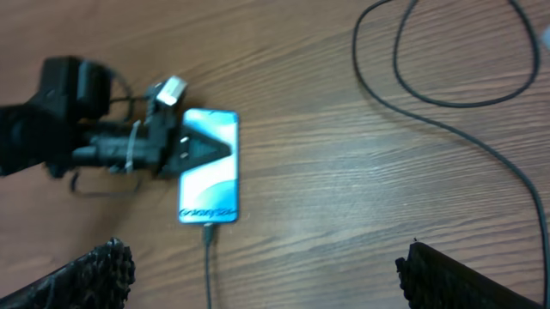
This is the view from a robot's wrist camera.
The straight-line distance between the gripper tips and the phone is 29.1 cm.
